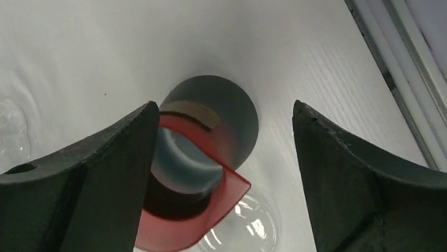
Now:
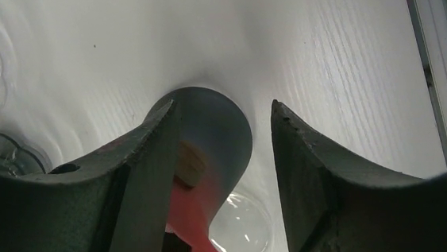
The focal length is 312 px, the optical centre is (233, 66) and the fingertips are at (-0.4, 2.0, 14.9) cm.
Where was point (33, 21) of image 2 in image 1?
[53, 81]
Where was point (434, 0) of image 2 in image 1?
[382, 17]
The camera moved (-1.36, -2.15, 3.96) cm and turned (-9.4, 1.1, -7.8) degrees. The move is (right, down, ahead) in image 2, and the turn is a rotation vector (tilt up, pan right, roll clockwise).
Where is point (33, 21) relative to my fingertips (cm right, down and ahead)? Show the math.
In image 1: (53, 81)
Lens distortion: small
Without the rotation = (53, 81) rotated by (9.4, -1.1, 7.8) degrees = (46, 4)
Shift in y = 4 - 21 = -17 px
Pixels from centre = 4 - 66 = -62 px
Depth = (focal length × move down - pixels from centre × move ahead) / shift = (312 × (-2.15) - (-62) × 3.96) / (-17) = (-670.8 - (-245.52)) / (-17) = -425.28 / (-17) = 25.0 cm
Right of the camera ≈ -16.2 cm
Down from the camera ≈ -3.7 cm
From the fingertips = (right, down, depth) - fingertips = (-16.2, -3.7, 25.0) - (-0.4, 2.0, 14.9) = (-15.8, -5.7, 10.1) cm
Between the fingers? no
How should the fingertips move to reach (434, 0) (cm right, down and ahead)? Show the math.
In image 1: (382, 17)
Lens distortion: small
Without the rotation = (382, 17) rotated by (9.4, -1.1, 7.8) degrees = (389, -15)
Shift in x = 389 - 434 = -45 px
Pixels from centre = 389 - 233 = 156 px
Depth = (focal length × move right - pixels from centre × move ahead) / shift = (312 × (-1.36) - 156 × 3.96) / (-45) = (-424.32 - 617.76) / (-45) = -1042.08 / (-45) = 23.2 cm
Right of the camera ≈ 15.2 cm
Down from the camera ≈ -4.9 cm
From the fingertips = (right, down, depth) - fingertips = (15.2, -4.9, 23.2) - (-0.4, 2.0, 14.9) = (15.6, -6.9, 8.3) cm
Between the fingers? no
